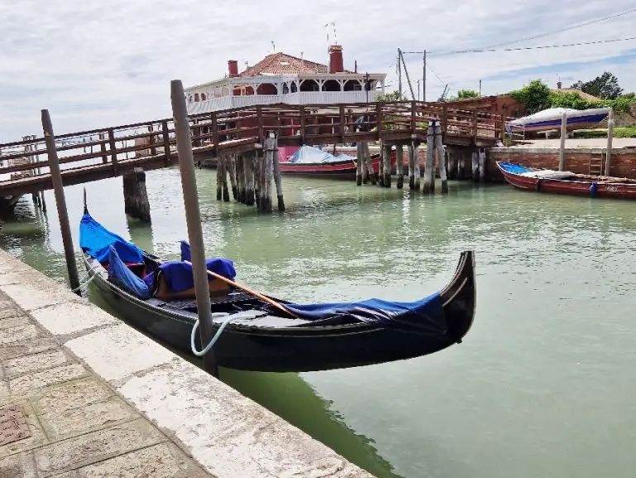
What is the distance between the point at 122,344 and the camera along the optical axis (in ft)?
10.4

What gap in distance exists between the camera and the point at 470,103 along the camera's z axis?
88.8 ft

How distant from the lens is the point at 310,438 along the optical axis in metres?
2.18

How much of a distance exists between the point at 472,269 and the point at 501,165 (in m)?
15.6

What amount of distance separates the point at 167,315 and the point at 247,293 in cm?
69

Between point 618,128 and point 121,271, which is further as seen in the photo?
point 618,128

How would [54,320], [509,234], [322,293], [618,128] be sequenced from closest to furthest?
[54,320], [322,293], [509,234], [618,128]

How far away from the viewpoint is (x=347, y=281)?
7825mm

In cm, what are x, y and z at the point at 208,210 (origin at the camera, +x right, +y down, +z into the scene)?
(-319, -82, 1634)

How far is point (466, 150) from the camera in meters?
20.3

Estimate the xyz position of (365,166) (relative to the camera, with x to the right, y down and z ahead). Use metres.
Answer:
(1.87, -2.84, 21.77)

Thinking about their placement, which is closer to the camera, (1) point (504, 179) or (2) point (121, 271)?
(2) point (121, 271)

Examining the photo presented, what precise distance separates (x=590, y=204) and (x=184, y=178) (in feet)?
41.5

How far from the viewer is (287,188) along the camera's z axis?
886 inches

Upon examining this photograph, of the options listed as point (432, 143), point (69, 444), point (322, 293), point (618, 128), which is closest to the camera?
point (69, 444)

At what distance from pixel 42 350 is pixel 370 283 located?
5.05m

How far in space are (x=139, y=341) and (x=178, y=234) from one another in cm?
958

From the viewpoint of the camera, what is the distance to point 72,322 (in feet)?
11.8

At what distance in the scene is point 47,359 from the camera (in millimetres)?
3019

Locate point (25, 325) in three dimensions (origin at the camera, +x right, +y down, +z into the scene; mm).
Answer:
(-1887, 554, 3602)

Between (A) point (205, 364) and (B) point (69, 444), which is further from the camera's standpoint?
(A) point (205, 364)

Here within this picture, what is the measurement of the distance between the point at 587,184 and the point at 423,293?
9798mm

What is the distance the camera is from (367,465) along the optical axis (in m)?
3.53
